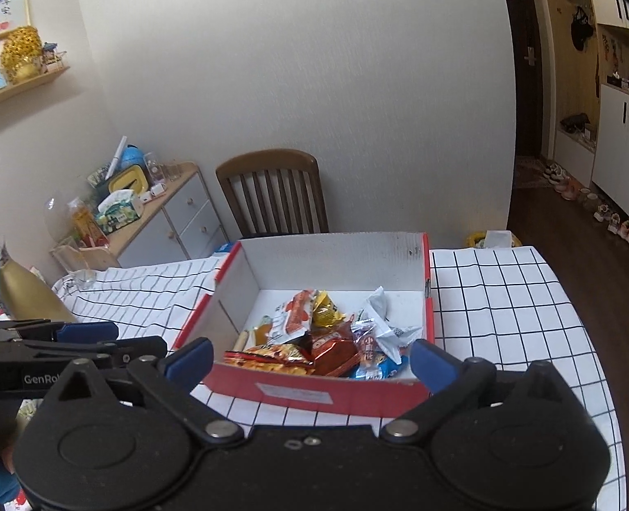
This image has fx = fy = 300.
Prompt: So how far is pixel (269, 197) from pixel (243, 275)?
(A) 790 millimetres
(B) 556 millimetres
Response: (A)

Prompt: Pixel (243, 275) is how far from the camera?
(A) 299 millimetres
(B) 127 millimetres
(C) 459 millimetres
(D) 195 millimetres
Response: (C)

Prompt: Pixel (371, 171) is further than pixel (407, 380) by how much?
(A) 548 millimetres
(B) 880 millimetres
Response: (B)

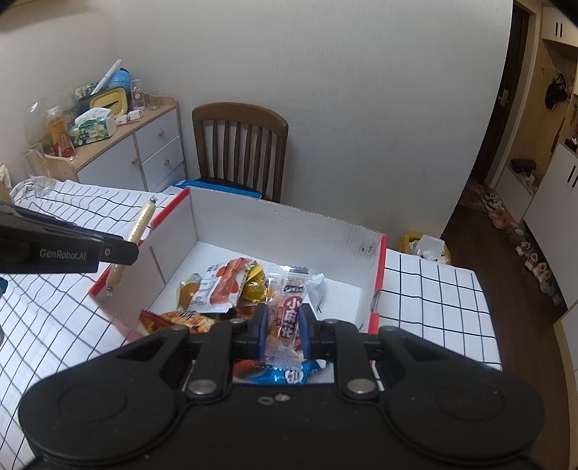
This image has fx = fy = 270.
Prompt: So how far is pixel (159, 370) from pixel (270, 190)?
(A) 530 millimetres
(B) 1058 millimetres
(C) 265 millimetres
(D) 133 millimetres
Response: (B)

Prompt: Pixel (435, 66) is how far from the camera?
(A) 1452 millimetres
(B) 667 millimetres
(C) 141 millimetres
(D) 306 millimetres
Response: (B)

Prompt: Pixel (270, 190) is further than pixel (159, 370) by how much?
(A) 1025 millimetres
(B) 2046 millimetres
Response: (A)

